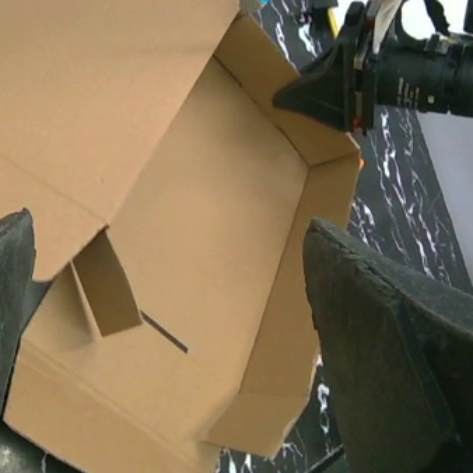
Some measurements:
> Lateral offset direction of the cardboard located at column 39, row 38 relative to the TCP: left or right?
left
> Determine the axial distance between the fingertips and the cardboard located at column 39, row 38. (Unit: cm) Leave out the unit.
20.8
